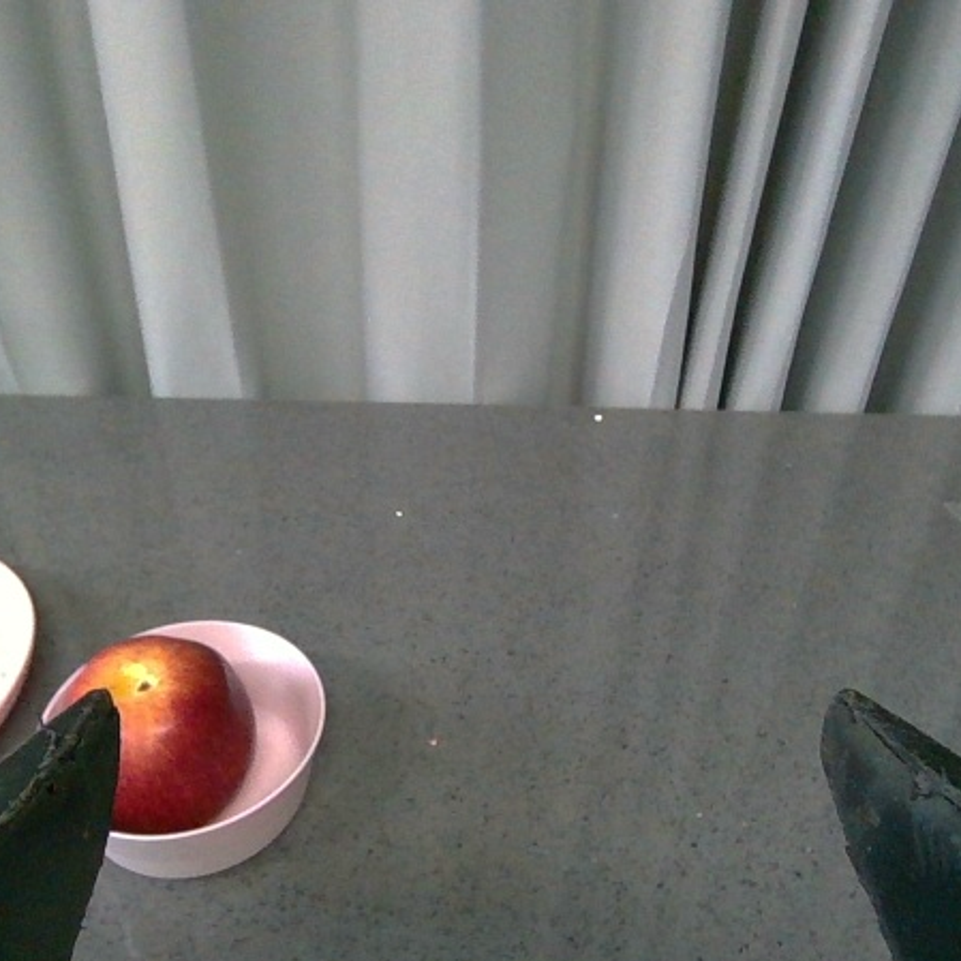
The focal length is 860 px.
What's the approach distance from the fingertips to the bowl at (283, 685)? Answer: around 235mm
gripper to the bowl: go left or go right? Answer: left
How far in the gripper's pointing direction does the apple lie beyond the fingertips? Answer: around 178mm
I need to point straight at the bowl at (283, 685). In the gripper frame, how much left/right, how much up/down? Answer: 64mm left; 199mm down
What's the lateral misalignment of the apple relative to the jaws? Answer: 94mm left
